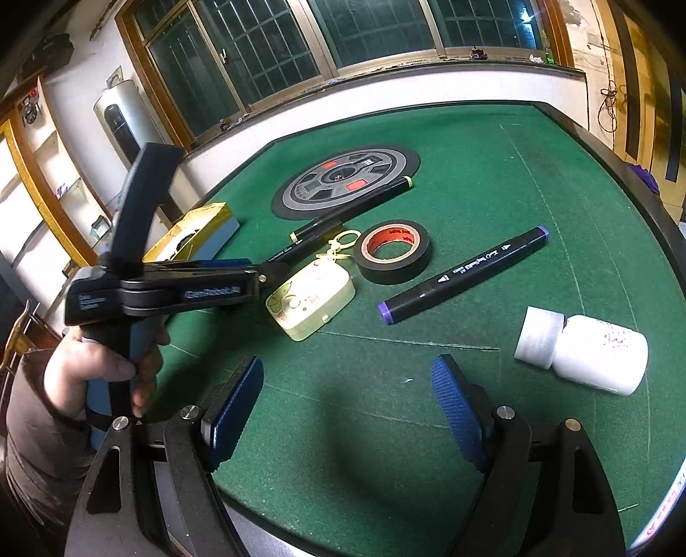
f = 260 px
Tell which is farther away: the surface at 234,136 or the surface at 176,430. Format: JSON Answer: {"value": "surface at 234,136"}
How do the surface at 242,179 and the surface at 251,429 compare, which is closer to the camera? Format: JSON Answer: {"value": "surface at 251,429"}
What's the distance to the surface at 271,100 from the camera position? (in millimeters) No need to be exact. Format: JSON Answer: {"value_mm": 1272}
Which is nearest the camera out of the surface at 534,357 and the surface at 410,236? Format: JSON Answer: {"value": "surface at 534,357"}
